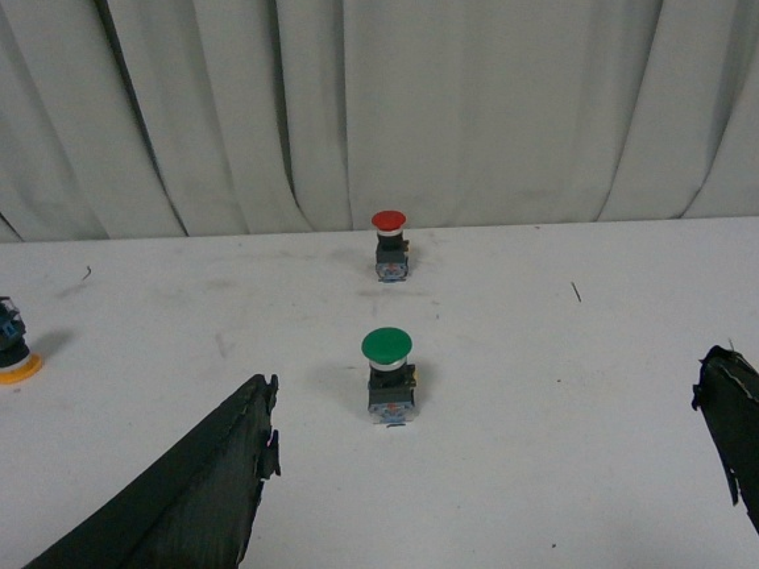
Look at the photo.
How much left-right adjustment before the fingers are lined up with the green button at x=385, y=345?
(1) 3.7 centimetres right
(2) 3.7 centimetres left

(2) 3.7 centimetres left

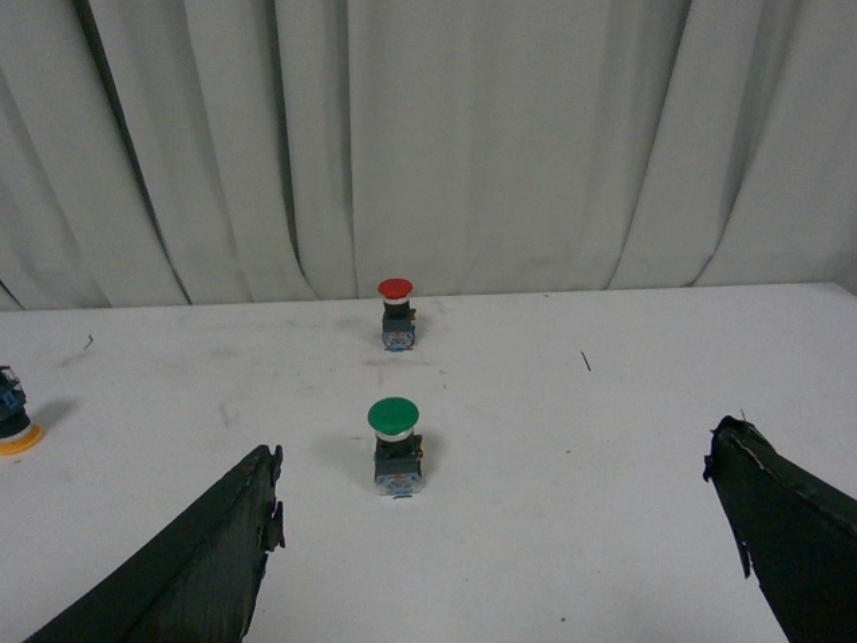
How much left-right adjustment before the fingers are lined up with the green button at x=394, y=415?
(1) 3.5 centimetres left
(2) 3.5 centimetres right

(1) 3.5 centimetres left

